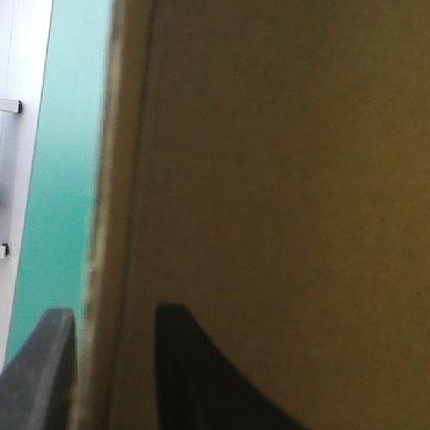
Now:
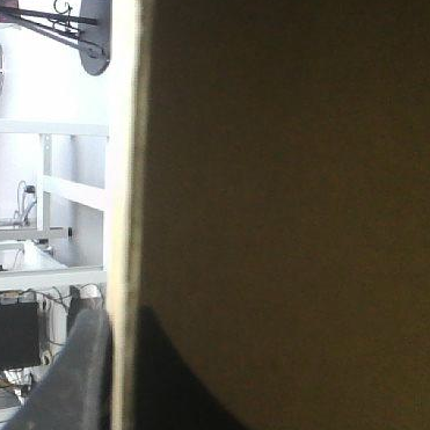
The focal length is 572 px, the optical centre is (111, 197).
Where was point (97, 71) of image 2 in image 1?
out of view
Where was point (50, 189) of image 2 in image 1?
out of view
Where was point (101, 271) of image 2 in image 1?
out of view
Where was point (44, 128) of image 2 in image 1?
out of view
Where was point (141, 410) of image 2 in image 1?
on the gripper
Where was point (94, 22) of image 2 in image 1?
out of view
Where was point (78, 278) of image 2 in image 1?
out of view
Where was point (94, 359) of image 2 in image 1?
on the gripper
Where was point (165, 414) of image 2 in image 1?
on the gripper
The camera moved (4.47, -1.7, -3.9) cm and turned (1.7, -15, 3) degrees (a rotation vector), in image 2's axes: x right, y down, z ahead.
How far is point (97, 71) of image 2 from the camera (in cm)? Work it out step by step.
Match in image 1: out of view, so can't triangulate
Depth ≈ 252.1 cm
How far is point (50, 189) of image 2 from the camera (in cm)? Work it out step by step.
Match in image 1: out of view, so can't triangulate
Depth ≈ 283.5 cm
